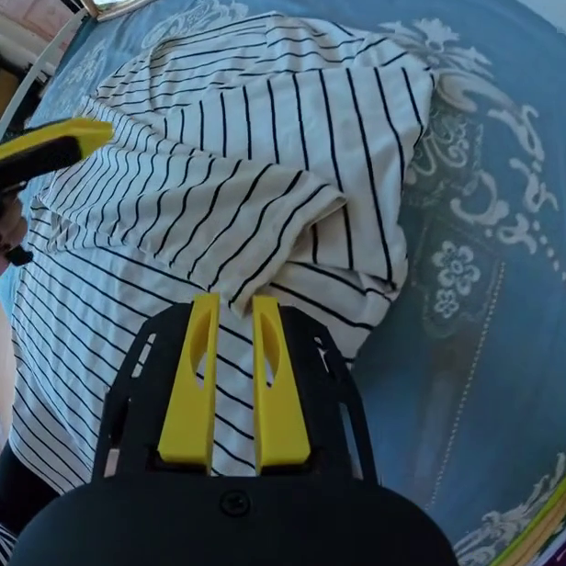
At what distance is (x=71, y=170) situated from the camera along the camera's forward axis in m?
0.349

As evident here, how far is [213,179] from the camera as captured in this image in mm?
257

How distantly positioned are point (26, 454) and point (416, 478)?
60.5cm

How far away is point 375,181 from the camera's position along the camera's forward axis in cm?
20.3

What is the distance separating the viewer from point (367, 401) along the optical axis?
0.200 meters

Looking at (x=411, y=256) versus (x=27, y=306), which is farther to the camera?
(x=27, y=306)

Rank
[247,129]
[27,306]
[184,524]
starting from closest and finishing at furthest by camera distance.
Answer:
[184,524] → [247,129] → [27,306]

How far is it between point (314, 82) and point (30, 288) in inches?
23.40

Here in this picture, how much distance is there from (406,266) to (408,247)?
0.072ft

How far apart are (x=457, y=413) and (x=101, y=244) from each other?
0.450 metres

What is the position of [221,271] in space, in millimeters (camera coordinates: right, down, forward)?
(-58, -11, 240)

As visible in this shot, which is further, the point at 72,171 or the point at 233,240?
the point at 72,171

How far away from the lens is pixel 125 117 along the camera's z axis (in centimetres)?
32.3

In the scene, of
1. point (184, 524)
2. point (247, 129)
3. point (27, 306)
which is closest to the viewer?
point (184, 524)

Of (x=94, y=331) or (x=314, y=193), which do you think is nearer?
(x=314, y=193)

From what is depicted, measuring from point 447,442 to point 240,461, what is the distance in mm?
193

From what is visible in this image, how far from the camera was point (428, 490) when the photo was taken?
0.169 m

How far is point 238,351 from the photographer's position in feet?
0.753

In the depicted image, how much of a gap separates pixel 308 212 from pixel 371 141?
0.089 metres

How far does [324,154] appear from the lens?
22.4 centimetres

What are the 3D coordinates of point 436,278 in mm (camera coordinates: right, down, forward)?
(131, -6, 201)

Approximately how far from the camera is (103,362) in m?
0.271

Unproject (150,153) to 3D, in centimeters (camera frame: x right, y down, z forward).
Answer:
(-17.0, -17.8, 29.1)
